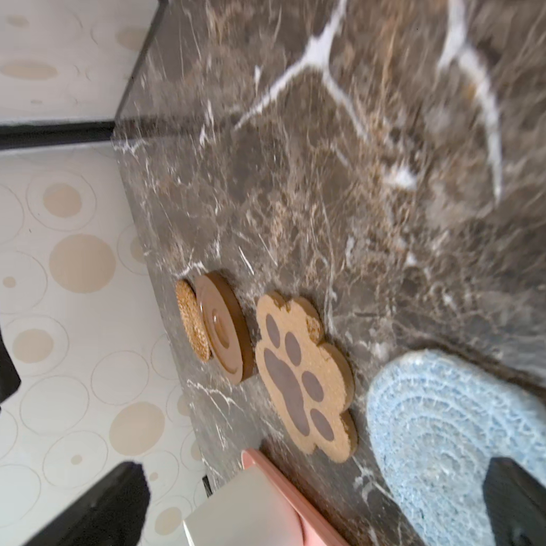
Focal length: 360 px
Compared with the fingertips, the blue-grey coaster at column 448, row 418 sits off to the side by 54 mm right.
Counting only the direction the gripper points, the blue-grey coaster at column 448, row 418 is ahead of the jaw tips by 41 mm.
The separation between the fingertips and the brown paw-shaped coaster at column 304, row 368 measures 139 mm.
